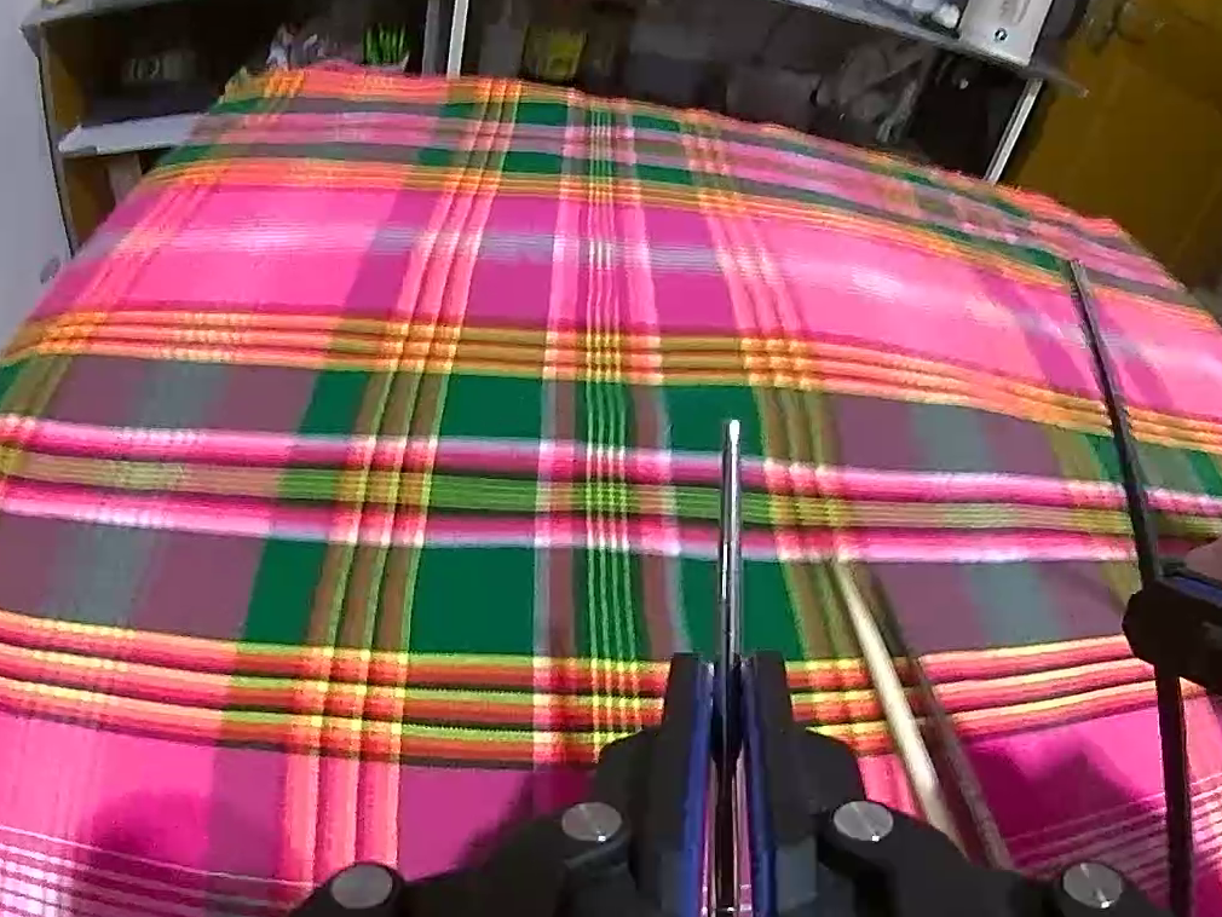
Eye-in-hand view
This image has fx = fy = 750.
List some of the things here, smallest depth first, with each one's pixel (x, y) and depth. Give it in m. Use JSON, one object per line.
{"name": "wooden chopstick", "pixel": [923, 779], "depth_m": 0.190}
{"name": "wooden chopstick", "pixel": [940, 732], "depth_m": 0.202}

